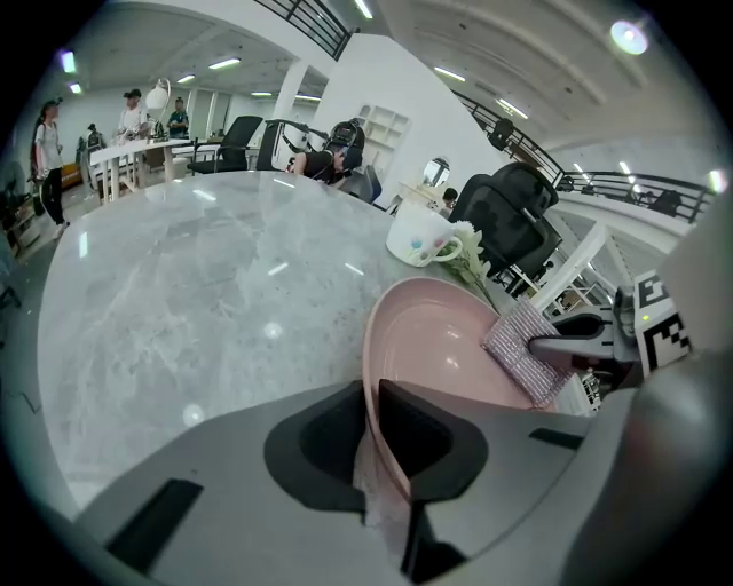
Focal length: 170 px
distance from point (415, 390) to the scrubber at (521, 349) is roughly 7.1 inches
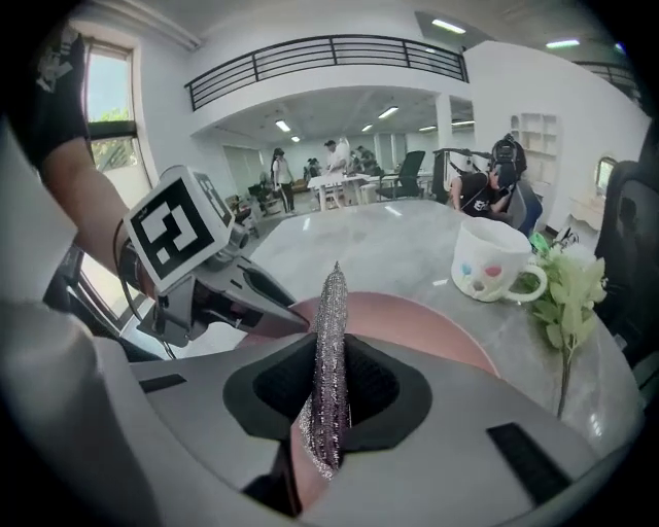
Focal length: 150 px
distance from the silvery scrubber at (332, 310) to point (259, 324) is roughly 2.9 inches
